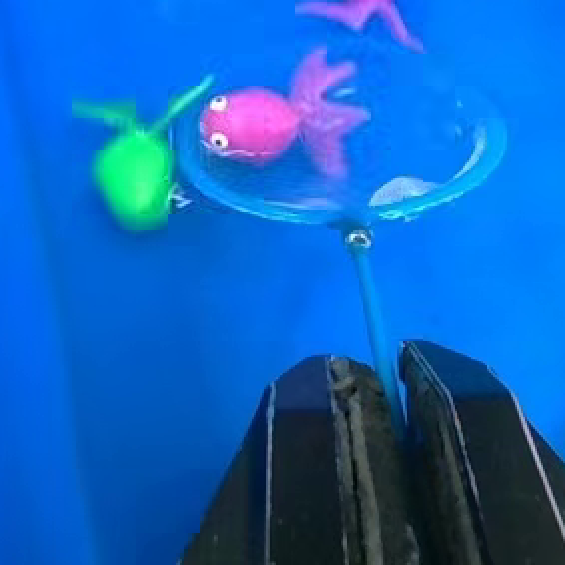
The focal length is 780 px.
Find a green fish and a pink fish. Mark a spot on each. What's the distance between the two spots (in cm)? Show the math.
Green fish: pixel (134, 164), depth ≈ 17.0 cm
Pink fish: pixel (250, 124), depth ≈ 17.6 cm
Gap across the image ≈ 2.7 cm
Depth gap = 17.6 - 17.0 = 0.6 cm
Distance = √(gap across the image² + depth gap²) = √(2.7² + 0.6²) = 2.8 cm
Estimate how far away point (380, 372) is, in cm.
9.8
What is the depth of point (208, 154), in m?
0.182
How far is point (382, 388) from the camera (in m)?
0.085
